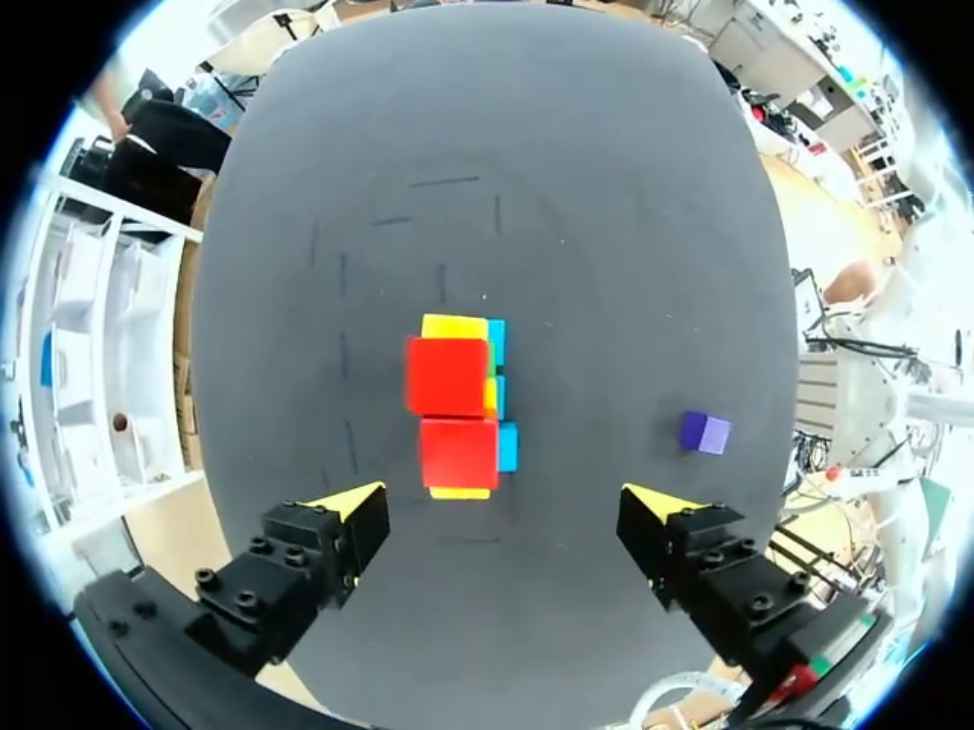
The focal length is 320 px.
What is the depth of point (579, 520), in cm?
24.7
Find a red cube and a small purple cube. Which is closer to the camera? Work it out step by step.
Red cube: at (458, 447), depth ≈ 12.1 cm
Small purple cube: at (705, 434), depth ≈ 21.5 cm
Compare the depths: 12.1 < 21.5
Closer to the camera: red cube
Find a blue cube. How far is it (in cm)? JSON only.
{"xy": [509, 429], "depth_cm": 21.5}
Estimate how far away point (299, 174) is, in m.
0.226
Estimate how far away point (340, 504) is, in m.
0.082
